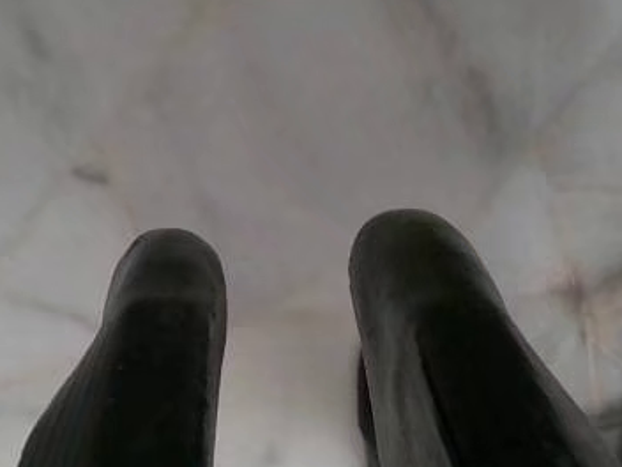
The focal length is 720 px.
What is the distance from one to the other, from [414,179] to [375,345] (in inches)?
23.64

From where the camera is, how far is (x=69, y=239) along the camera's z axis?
64.3 centimetres

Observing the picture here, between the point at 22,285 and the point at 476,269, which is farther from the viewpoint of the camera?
the point at 22,285

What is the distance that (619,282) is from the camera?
2.337 feet

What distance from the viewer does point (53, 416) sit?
0.273ft

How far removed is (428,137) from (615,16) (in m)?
0.22

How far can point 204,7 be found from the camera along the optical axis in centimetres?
66.1

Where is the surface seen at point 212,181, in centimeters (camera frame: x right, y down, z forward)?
(-9.1, -4.8, 66.0)

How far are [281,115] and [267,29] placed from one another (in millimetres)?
82

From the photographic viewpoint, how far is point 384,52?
685 mm

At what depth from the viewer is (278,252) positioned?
2.193 feet

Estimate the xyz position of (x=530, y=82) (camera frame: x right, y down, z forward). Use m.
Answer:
(0.206, -0.144, 0.705)

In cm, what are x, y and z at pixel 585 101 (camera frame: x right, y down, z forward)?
(25.9, -12.6, 71.2)

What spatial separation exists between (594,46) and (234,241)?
0.39 metres

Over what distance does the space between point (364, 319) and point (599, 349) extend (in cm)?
66.4

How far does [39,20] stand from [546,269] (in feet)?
1.73

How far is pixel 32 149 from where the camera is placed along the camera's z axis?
63.8 cm

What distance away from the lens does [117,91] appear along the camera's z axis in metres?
0.65

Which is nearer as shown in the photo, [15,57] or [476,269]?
[476,269]

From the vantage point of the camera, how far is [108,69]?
0.65 metres

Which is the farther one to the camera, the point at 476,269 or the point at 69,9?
the point at 69,9
